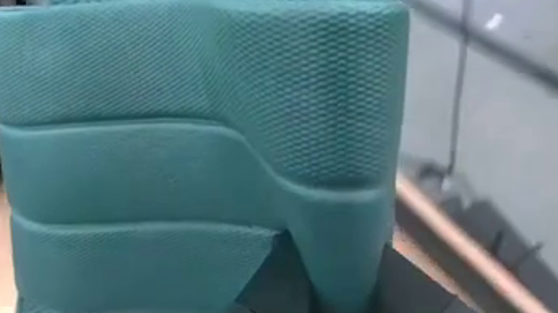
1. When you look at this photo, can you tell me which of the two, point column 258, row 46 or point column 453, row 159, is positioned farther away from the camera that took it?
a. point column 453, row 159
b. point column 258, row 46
a
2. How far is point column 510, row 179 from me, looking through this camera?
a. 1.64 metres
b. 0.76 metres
a
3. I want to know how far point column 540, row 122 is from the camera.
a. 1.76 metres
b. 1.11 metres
a
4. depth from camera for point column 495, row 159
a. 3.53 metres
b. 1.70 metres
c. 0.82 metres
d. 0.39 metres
b
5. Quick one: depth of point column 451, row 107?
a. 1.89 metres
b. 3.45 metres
a
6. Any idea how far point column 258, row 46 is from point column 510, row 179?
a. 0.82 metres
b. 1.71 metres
b
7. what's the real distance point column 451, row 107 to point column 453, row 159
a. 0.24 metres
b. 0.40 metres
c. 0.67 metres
a
